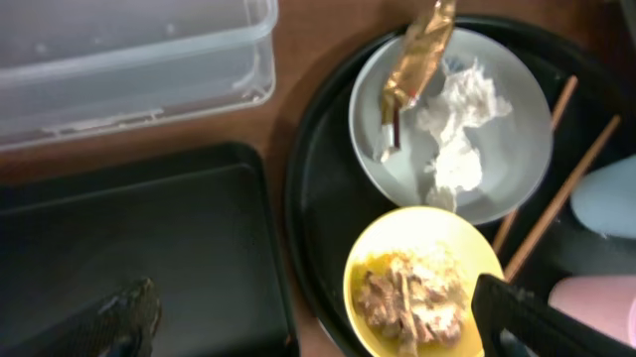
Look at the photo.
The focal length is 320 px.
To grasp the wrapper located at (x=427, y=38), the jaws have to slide right.
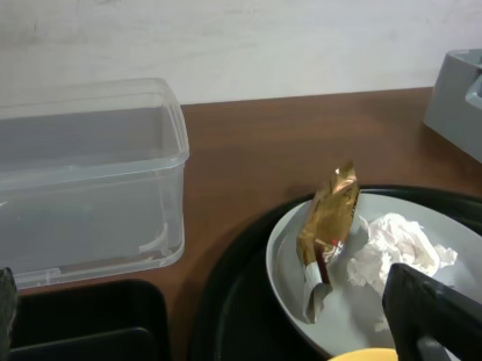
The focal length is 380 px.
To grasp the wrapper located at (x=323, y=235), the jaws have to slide right.
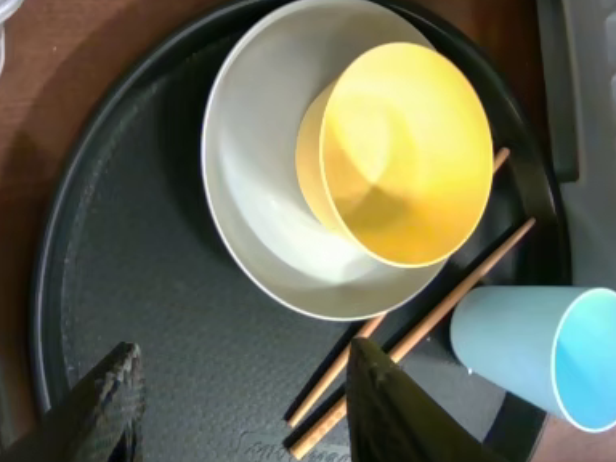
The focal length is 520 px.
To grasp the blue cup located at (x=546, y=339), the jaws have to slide right.
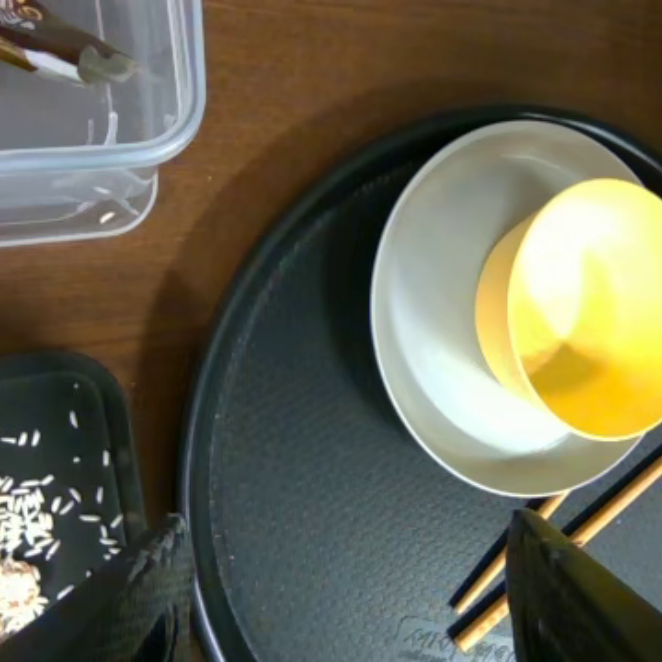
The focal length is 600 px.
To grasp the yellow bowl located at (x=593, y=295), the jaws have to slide right.
